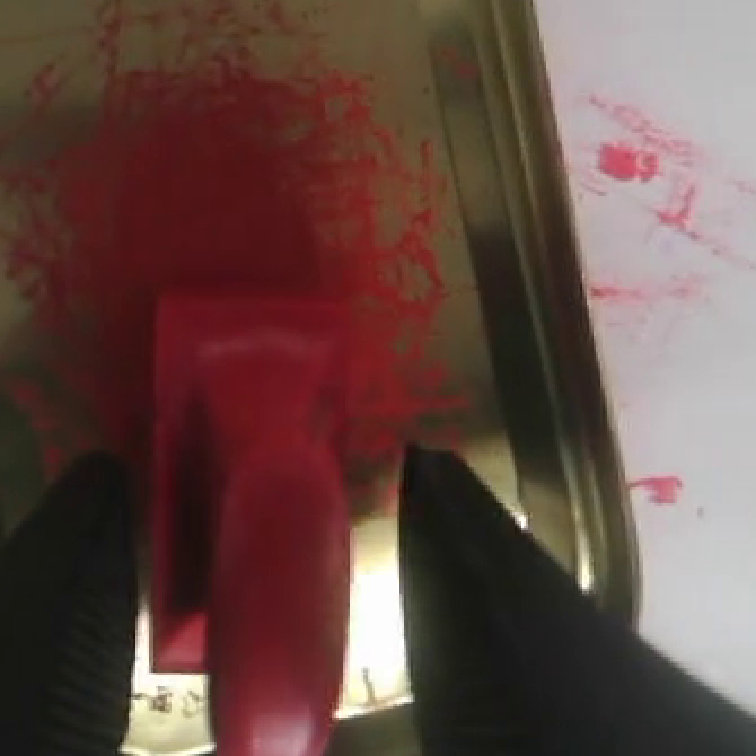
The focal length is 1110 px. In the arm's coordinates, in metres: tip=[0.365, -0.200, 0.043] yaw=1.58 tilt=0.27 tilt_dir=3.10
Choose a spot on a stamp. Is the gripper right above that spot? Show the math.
Stamp: at (253, 535)
Going straight down, the gripper lands at: (264, 532)
Offset right in the image ≈ -0.002 m
Offset up in the image ≈ 0.007 m
Image right, in the arm's axes = (cos(yaw), sin(yaw)) = (cos(1.58), sin(1.58)) = (-0.009, 1.000)
Image up, in the arm's axes = (-sin(yaw), cos(yaw)) = (-1.000, -0.009)
Move = offset right × image right + offset up × image up = -0.002 × (-0.009, 1.000) + 0.007 × (-1.000, -0.009) = (-0.007, -0.002) m
Target = tip + move = (0.365, -0.200) + (-0.007, -0.002) = (0.358, -0.202) m
Distance to move = √((-0.007)² + (-0.002)²) = 0.007 m
Lined up (within 0.02 m)? 0.007 < 0.02, so yes
